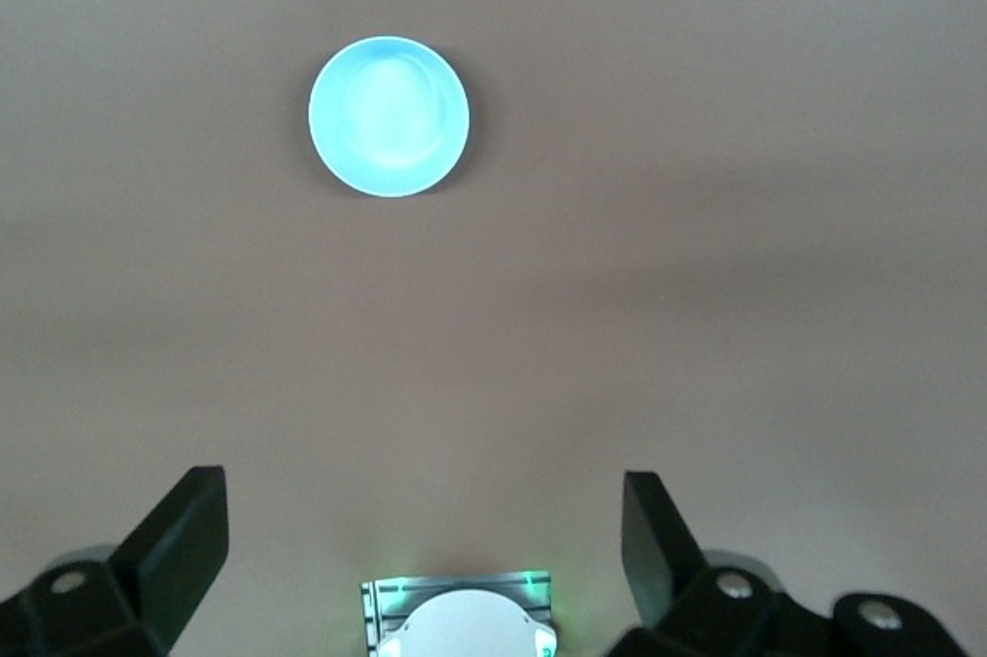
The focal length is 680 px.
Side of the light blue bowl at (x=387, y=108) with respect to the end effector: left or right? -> My answer: left.
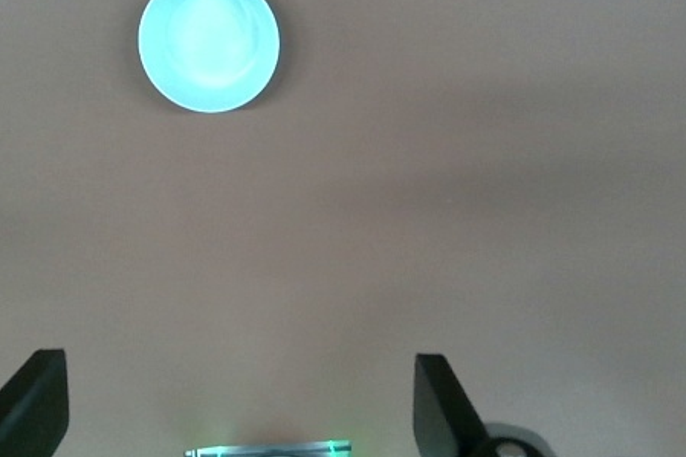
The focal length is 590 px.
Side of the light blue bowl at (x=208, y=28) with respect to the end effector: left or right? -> My answer: left.
